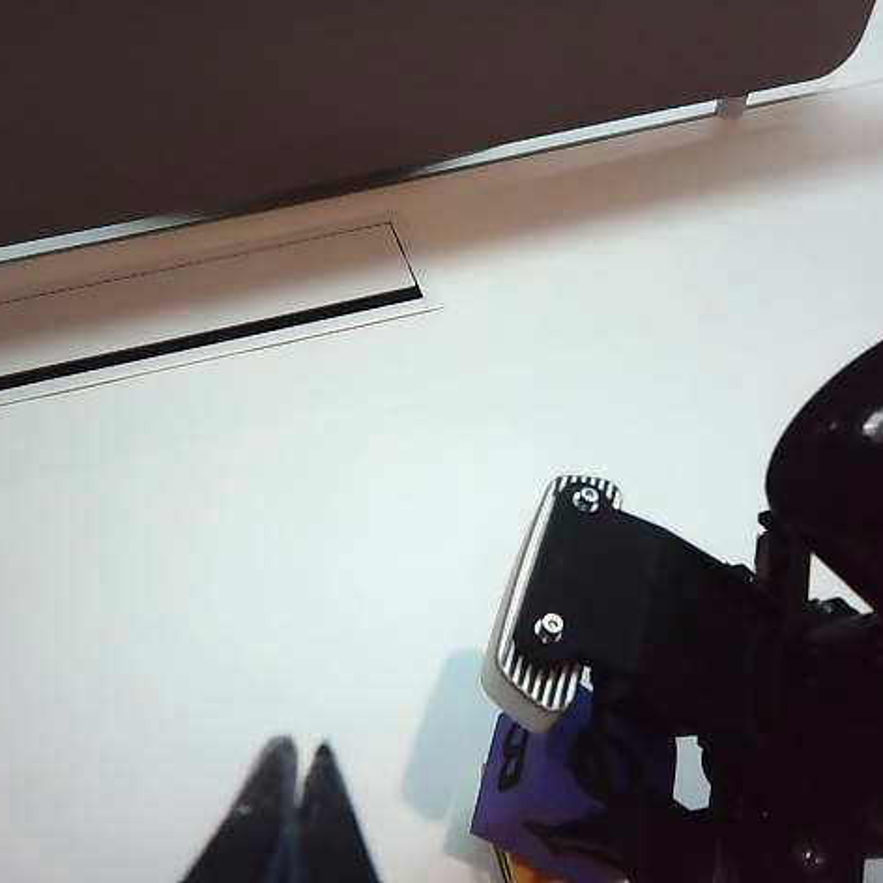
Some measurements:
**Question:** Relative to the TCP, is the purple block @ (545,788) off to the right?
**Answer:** yep

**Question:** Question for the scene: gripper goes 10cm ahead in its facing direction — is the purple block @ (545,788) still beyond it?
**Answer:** yep

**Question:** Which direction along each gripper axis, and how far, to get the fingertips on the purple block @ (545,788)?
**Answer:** right 6.6cm, down 18.0cm and forward 14.3cm

